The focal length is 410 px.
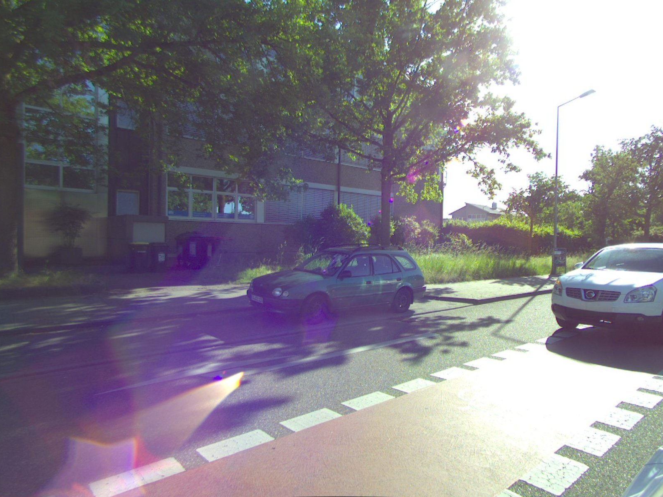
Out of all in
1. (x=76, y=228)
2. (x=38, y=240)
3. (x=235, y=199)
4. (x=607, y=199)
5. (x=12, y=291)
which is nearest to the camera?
(x=12, y=291)

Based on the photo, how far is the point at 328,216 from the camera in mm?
18298

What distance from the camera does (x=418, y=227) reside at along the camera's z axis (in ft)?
81.8

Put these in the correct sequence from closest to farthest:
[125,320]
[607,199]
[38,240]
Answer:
1. [125,320]
2. [38,240]
3. [607,199]

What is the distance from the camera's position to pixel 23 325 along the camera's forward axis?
6633mm

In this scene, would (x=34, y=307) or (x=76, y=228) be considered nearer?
(x=34, y=307)

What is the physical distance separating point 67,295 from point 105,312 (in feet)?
6.80

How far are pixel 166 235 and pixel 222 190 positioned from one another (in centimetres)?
352

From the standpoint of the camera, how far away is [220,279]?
1246cm

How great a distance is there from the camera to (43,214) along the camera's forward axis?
16012 mm

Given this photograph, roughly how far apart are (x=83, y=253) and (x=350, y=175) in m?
15.1

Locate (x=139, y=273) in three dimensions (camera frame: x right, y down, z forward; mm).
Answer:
(-6387, 791, 13936)

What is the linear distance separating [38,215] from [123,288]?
8.45m

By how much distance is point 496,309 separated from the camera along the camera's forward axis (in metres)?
9.74

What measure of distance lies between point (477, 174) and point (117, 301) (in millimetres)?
15710

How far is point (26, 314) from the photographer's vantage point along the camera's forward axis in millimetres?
7283

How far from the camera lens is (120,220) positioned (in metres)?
17.6

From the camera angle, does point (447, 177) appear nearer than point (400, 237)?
No

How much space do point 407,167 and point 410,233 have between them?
9.62 metres

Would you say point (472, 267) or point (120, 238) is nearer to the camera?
point (120, 238)

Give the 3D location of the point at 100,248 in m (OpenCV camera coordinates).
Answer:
(-9.52, 0.00, 17.25)

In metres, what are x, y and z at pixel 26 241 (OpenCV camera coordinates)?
(-11.39, -0.25, 15.72)

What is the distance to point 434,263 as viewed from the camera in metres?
16.0
